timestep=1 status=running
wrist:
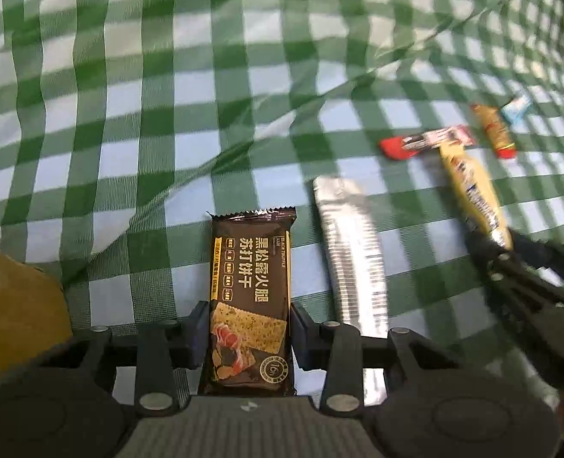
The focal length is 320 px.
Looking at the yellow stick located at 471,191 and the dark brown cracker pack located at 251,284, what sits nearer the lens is the dark brown cracker pack.
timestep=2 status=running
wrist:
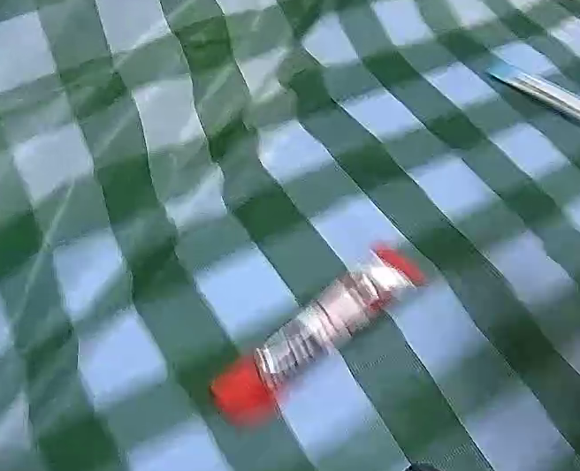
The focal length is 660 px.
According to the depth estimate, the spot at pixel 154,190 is 29.0 centimetres from the camera.
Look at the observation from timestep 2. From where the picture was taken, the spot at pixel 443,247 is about 29.4 centimetres away.
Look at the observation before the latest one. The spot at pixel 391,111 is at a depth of 24.8 centimetres.
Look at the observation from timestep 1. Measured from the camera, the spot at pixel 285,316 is 14.2 centimetres away.
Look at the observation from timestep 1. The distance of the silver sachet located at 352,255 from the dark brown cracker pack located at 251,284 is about 7.0 centimetres.
